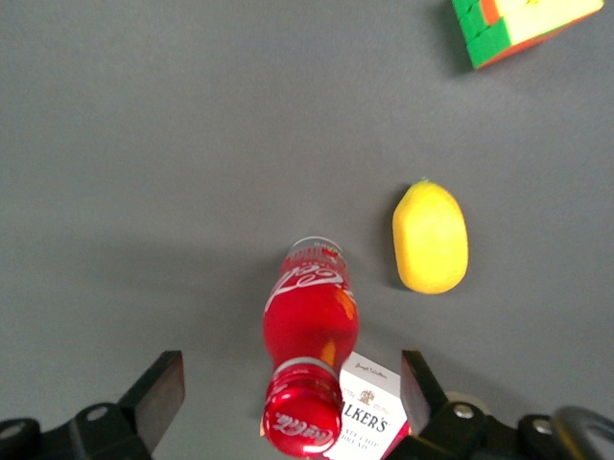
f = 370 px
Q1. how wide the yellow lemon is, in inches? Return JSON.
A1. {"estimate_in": 2.0}

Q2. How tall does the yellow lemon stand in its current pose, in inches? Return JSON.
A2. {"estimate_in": 1.6}

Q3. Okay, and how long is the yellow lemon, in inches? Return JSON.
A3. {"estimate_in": 3.4}

